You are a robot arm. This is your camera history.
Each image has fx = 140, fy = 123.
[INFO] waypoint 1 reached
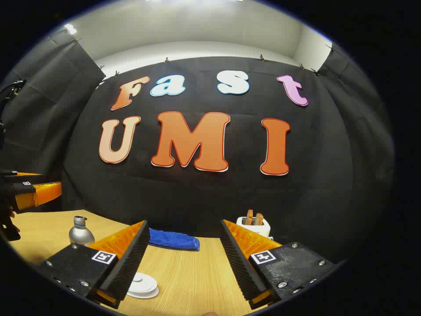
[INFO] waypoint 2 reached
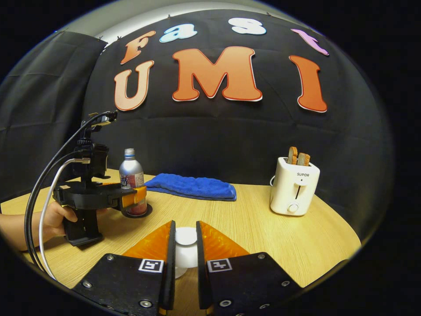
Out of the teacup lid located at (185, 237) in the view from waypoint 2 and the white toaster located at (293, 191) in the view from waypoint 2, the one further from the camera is the white toaster.
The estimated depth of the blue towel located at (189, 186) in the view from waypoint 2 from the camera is 50.7 cm.
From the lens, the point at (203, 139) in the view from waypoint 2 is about 57.6 cm away.
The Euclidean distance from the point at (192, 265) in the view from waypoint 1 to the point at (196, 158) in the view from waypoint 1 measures 50.2 cm.
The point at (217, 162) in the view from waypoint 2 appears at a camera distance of 59.1 cm.
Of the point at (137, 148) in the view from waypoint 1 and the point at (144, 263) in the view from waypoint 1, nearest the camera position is the point at (144, 263) in the view from waypoint 1.
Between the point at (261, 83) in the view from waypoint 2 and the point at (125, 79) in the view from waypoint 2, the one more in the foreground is the point at (261, 83) in the view from waypoint 2.
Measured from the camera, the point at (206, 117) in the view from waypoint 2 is 54.8 cm away.
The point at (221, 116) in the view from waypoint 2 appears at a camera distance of 53.3 cm.
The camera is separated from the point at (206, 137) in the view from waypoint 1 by 64.0 cm.
